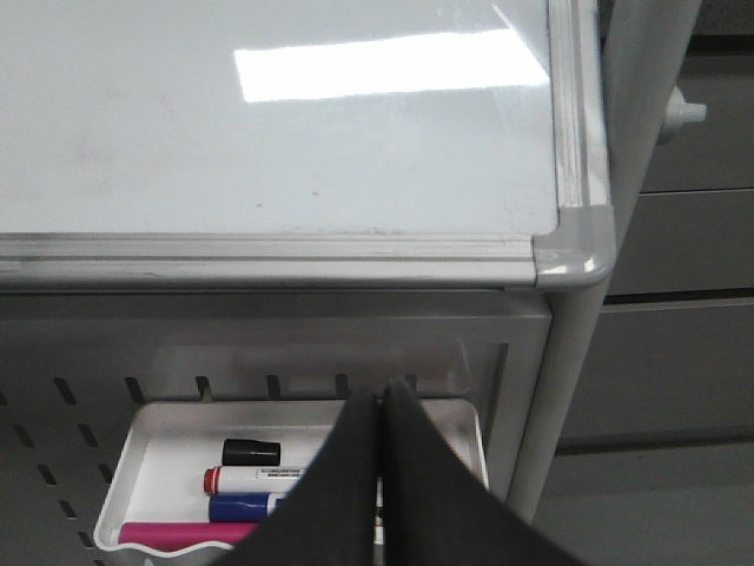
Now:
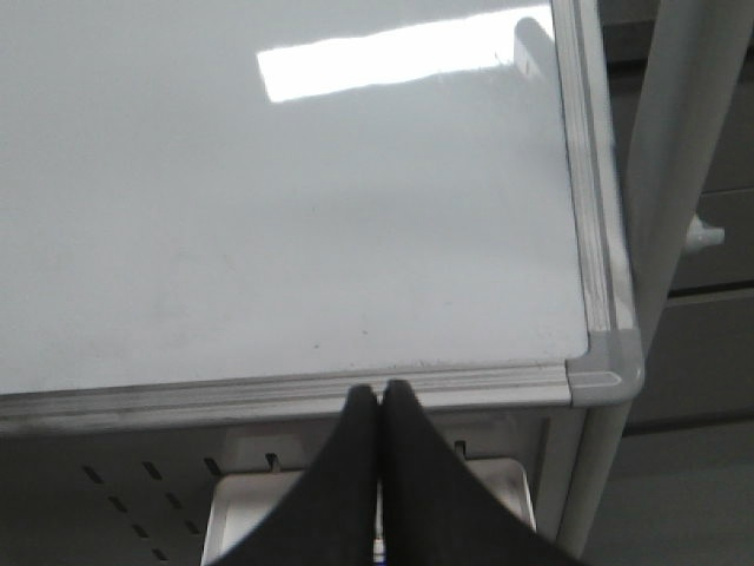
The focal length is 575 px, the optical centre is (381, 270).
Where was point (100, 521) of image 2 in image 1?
[2, 457]
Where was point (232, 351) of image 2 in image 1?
[161, 204]
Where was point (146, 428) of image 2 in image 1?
[51, 281]
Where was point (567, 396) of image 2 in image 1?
[531, 274]
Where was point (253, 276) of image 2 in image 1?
[194, 125]
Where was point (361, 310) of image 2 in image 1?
[312, 171]
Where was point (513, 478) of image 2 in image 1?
[464, 424]
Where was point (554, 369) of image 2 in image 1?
[519, 245]
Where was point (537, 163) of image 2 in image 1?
[515, 31]
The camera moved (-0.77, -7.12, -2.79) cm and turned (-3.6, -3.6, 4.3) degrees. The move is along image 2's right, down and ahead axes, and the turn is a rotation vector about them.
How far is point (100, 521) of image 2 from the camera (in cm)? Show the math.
Match in image 1: (2, 457)
Lens distortion: small
With the camera's turn undone = (2, 457) rotated by (3.6, 3.6, -4.3) degrees = (71, 437)
Parallax in y = 437 − 521 = -84 px
Pixels from centre = 437 − 270 = 167 px
Depth = (focal length × move down − pixels from centre × move ahead) / parallax = (575 × (-7.12) − 167 × (-2.79)) / (-84) = (-4094 − (-465.93)) / (-84) = -3628.07 / (-84) = 43.2 cm
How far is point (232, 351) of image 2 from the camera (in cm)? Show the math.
Match in image 1: (161, 204)
Lens distortion: small
With the camera's turn undone = (161, 204) rotated by (3.6, 3.6, -4.3) degrees = (194, 184)
Parallax in y = 184 − 351 = -167 px
Pixels from centre = 184 − 270 = -86 px
Depth = (focal length × move down − pixels from centre × move ahead) / parallax = (575 × (-7.12) − (-86) × (-2.79)) / (-167) = (-4094 − 239.94) / (-167) = -4333.94 / (-167) = 26.0 cm
